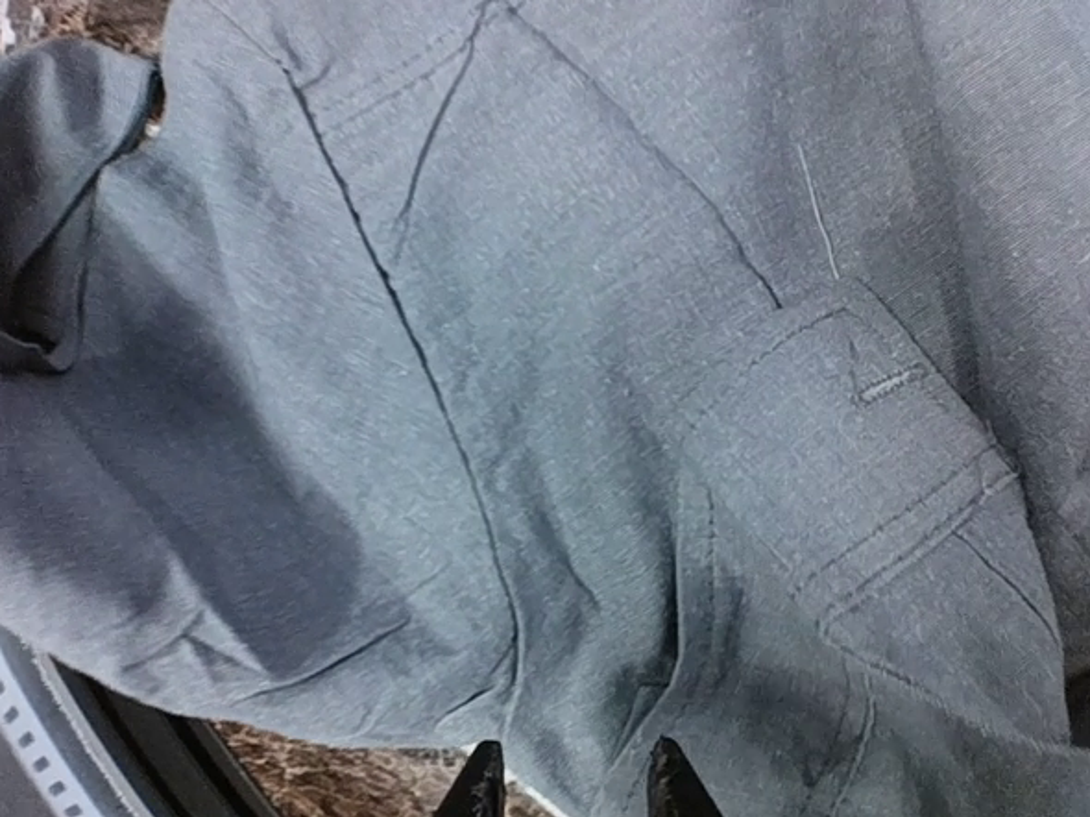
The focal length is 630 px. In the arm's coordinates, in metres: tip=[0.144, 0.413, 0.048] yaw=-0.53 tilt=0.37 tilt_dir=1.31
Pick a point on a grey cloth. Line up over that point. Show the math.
Grey cloth: pixel (573, 379)
Where the gripper would land: (592, 685)
Error right in the image ≈ -0.004 m
Error up in the image ≈ 0.062 m
Image right, in the arm's axes = (cos(yaw), sin(yaw)) = (cos(-0.53), sin(-0.53)) = (0.863, -0.506)
Image up, in the arm's axes = (-sin(yaw), cos(yaw)) = (0.506, 0.863)
Move = error right × image right + error up × image up = -0.004 × (0.863, -0.506) + 0.062 × (0.506, 0.863) = (0.028, 0.056) m
Target = tip + move = (0.144, 0.413) + (0.028, 0.056) = (0.172, 0.469) m
Distance to move = √(0.028² + 0.056²) = 0.063 m
Lined up to begin with (within 0.02 m)? 0.063 ≥ 0.02, so no
